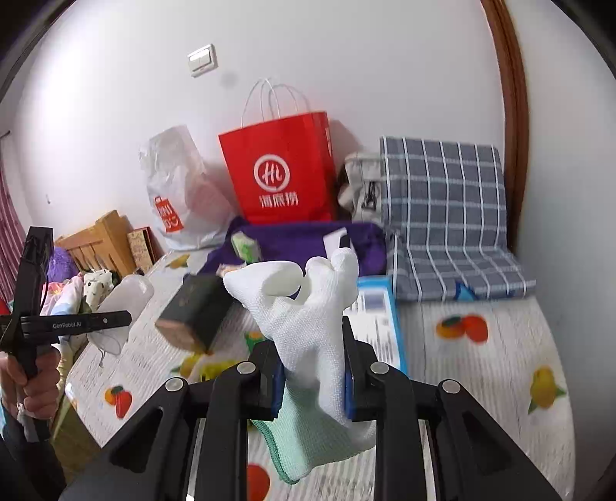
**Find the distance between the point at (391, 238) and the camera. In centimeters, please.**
~40.9 centimeters

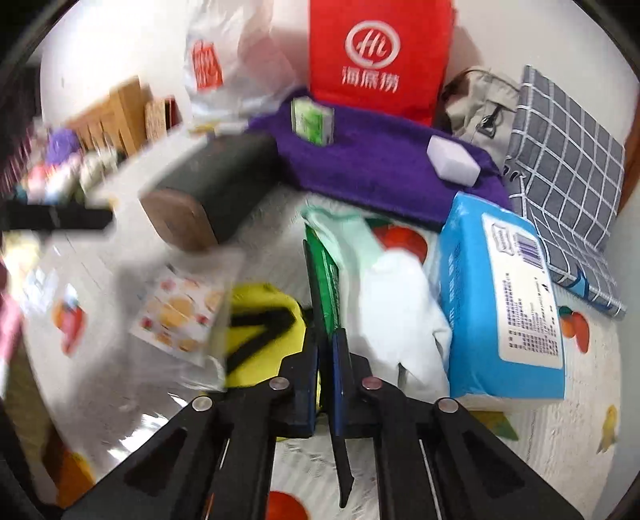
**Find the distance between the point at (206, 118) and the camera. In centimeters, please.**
~39.9 centimeters

